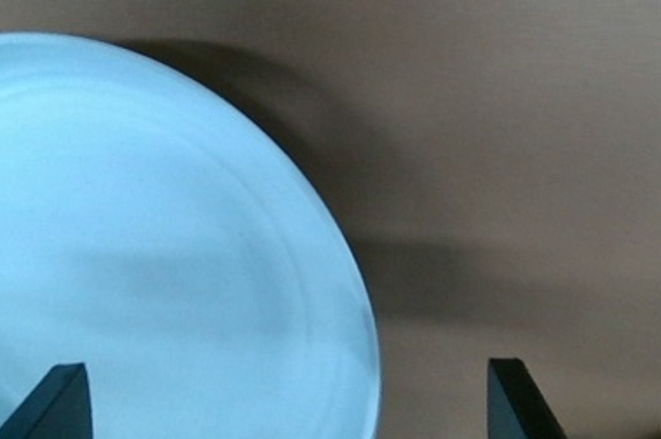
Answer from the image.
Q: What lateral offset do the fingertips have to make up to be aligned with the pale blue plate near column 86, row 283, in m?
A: Left: 0.075m.
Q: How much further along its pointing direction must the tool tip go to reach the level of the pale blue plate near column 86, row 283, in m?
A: 0.071m.
